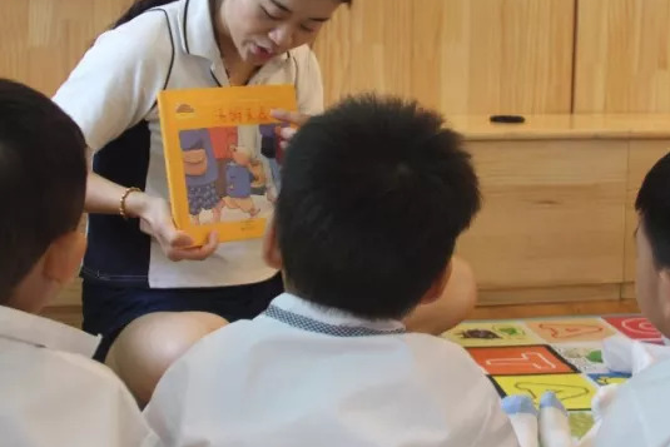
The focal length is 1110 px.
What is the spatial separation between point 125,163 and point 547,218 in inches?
52.4

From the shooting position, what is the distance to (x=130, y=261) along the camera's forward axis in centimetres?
163

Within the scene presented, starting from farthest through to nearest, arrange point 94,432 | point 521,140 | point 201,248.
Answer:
1. point 521,140
2. point 201,248
3. point 94,432

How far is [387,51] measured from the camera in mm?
2920

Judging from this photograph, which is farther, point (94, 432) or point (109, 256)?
point (109, 256)

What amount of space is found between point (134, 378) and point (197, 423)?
61cm

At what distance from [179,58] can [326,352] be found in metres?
0.76

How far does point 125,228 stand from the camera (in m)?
1.63

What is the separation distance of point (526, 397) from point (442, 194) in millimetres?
830

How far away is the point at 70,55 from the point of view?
2.62m

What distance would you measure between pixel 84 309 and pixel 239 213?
0.99 ft

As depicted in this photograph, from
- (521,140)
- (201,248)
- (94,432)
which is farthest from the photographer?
(521,140)

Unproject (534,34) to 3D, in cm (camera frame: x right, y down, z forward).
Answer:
(54, -51, 297)

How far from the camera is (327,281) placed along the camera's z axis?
98 centimetres

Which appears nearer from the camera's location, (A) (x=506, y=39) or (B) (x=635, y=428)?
(B) (x=635, y=428)

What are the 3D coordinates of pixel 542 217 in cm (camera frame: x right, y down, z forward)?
(51, -1, 268)

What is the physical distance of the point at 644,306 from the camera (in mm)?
1115

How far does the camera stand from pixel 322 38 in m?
2.90

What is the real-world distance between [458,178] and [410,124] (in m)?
0.07

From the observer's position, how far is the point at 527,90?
300 centimetres

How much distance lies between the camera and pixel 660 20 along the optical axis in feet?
9.88

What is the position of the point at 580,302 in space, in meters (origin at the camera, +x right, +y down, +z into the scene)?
(0.62, 0.20, 2.77)

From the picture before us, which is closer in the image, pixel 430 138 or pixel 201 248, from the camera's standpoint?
pixel 430 138
